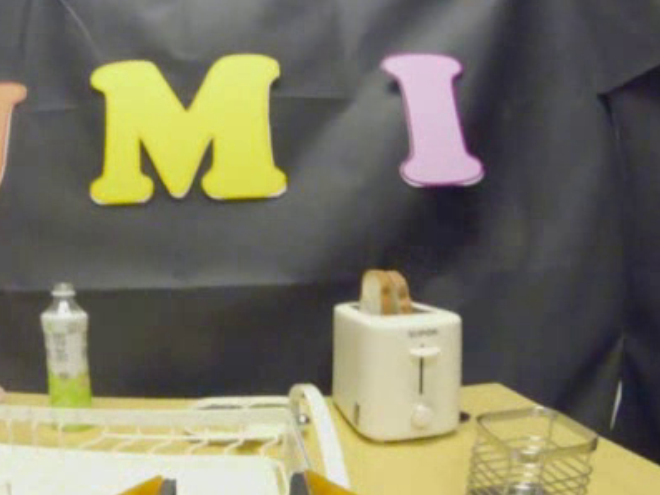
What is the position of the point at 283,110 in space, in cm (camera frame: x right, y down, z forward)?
(-7.7, -28.3, 93.6)

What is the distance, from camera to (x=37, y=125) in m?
0.843

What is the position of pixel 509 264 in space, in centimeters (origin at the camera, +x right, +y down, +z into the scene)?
(33.8, 3.4, 96.4)

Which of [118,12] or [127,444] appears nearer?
[127,444]

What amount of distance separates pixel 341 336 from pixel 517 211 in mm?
486

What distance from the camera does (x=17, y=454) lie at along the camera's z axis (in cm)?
42.6

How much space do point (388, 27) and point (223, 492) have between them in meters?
0.966

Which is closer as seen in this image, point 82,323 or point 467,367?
point 82,323

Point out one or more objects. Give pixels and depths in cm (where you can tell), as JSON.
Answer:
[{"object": "white toaster", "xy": [398, 366], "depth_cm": 58.3}, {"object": "wire basket", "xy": [527, 475]}, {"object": "clear bottle", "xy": [67, 347]}, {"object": "white dish rack", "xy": [25, 475], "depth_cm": 38.4}]

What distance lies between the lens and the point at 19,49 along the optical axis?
2.772 feet

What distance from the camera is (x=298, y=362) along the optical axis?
88.1 centimetres

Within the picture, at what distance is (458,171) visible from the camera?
3.156 feet

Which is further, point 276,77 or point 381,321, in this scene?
point 276,77

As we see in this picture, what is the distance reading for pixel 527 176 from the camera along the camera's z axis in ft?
3.235

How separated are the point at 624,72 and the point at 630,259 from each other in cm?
43.5

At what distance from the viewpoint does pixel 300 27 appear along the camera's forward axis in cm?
96.4

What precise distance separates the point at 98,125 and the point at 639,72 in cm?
104.7

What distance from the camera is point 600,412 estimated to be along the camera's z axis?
3.139 ft
